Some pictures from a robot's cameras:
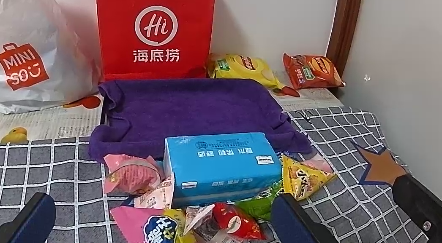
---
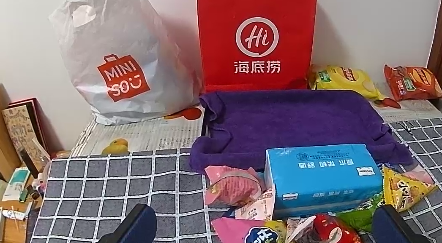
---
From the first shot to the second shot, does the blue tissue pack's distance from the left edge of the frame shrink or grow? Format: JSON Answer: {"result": "grow"}
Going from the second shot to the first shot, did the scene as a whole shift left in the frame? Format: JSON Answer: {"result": "yes"}
